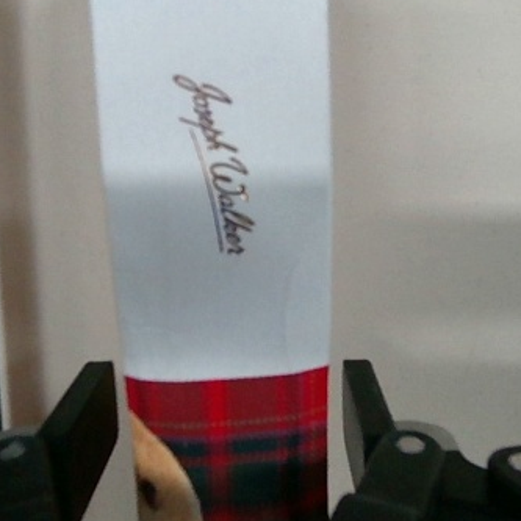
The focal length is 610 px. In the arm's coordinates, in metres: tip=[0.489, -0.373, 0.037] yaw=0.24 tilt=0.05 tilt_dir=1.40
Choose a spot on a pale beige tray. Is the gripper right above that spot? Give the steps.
Pale beige tray: pixel (515, 191)
Going straight down, the gripper lands at: (222, 377)
Error right in the picture: about 0.090 m
Error up in the picture: about 0.046 m
Picture right, in the arm's axes = (cos(yaw), sin(yaw)) = (cos(0.24), sin(0.24)) = (0.971, 0.238)
Picture up, in the arm's axes = (-sin(yaw), cos(yaw)) = (-0.238, 0.971)
Move = error right * picture right + error up * picture up = 0.090 * (0.971, 0.238) + 0.046 * (-0.238, 0.971) = (0.076, 0.066) m
New position = tip + move = (0.489, -0.373) + (0.076, 0.066) = (0.565, -0.307) m
Length of the move = sqrt(0.076^2 + 0.066^2) = 0.101 m
Lined up (within 0.02 m)? 0.101 >= 0.02, so no
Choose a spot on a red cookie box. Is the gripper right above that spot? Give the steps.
Red cookie box: pixel (208, 146)
Going straight down, the gripper lands at: (222, 377)
Error right in the picture: about 0.002 m
Error up in the picture: about 0.065 m
Picture right, in the arm's axes = (cos(yaw), sin(yaw)) = (cos(0.24), sin(0.24)) = (0.971, 0.238)
Picture up, in the arm's axes = (-sin(yaw), cos(yaw)) = (-0.238, 0.971)
Move = error right * picture right + error up * picture up = 0.002 * (0.971, 0.238) + 0.065 * (-0.238, 0.971) = (-0.014, 0.064) m
New position = tip + move = (0.489, -0.373) + (-0.014, 0.064) = (0.475, -0.309) m
Length of the move = sqrt((-0.014)^2 + 0.064^2) = 0.066 m
Lined up (within 0.02 m)? 0.066 >= 0.02, so no
